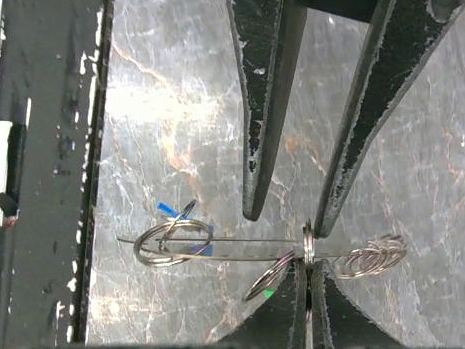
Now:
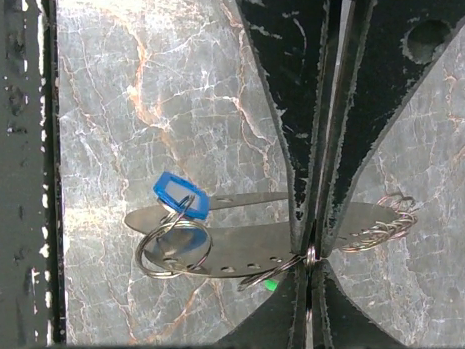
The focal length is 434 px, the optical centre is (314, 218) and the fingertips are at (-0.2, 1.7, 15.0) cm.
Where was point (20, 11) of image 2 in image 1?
[78, 74]
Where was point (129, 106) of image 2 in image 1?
[162, 153]
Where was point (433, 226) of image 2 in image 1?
[441, 271]
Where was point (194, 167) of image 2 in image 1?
[217, 209]
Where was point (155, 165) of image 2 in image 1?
[181, 206]
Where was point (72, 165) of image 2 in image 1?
[107, 204]
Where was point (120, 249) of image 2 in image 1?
[143, 285]
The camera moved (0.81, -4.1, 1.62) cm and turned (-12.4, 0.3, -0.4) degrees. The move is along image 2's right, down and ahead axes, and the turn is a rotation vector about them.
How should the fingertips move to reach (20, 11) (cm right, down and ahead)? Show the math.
Same point in image 1: (78, 74)
Lens distortion: small
With the camera's turn undone = (78, 74) rotated by (12.4, -0.3, 0.4) degrees = (51, -43)
Disparity in y = -43 - 11 = -54 px
Pixels from centre = -43 - 218 = -261 px
Depth = (focal length * move down - pixels from centre * move ahead) / disparity = (434 * (-4.1) - (-261) * 1.62) / (-54) = (-1779.4 - (-422.82)) / (-54) = -1356.58 / (-54) = 25.1 cm
Right of the camera ~ -17.2 cm
Down from the camera ~ -12.2 cm
From the fingertips = (right, down, depth) - fingertips = (-17.2, -12.2, 25.1) - (-0.2, 1.7, 15.0) = (-17.0, -13.9, 10.1) cm
Between the fingers? no
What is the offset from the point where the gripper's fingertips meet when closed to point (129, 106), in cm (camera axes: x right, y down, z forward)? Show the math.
Same point in image 1: (162, 153)
Lens distortion: small
With the camera's turn undone = (162, 153) rotated by (12.4, -0.3, 0.4) degrees = (151, 51)
Disparity in y = 51 - 106 = -55 px
Pixels from centre = 51 - 218 = -167 px
Depth = (focal length * move down - pixels from centre * move ahead) / disparity = (434 * (-4.1) - (-167) * 1.62) / (-55) = (-1779.4 - (-270.54)) / (-55) = -1508.86 / (-55) = 27.4 cm
Right of the camera = (x - centre x) * depth / focal length = (129 - 314) * 27.4 / 434 = -11.7 cm
Down from the camera = (y - centre y) * depth / focal length = (106 - 218) * 27.4 / 434 = -7.1 cm
From the fingertips = (right, down, depth) - fingertips = (-11.7, -7.1, 27.4) - (-0.2, 1.7, 15.0) = (-11.5, -8.8, 12.4) cm
Between the fingers? no
